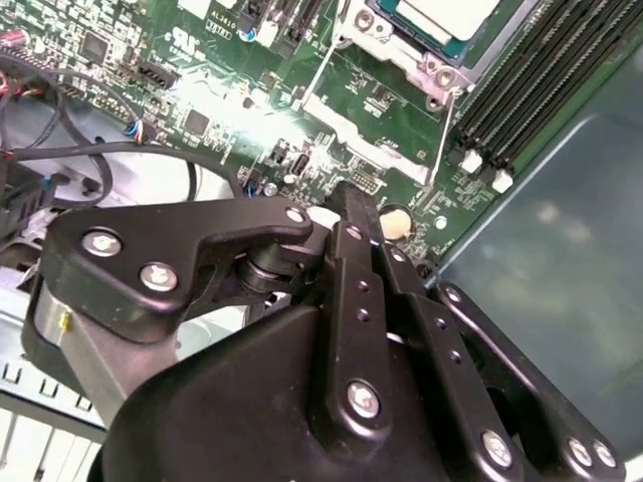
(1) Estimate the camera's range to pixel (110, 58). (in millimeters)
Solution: 200 millimeters
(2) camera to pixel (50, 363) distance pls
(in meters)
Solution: 0.080 meters
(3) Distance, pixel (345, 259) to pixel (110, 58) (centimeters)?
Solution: 17.6 centimeters
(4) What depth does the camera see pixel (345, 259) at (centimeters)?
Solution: 10.5 centimeters
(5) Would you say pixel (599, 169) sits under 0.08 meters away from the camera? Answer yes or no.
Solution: no
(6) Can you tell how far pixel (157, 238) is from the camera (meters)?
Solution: 0.082 meters
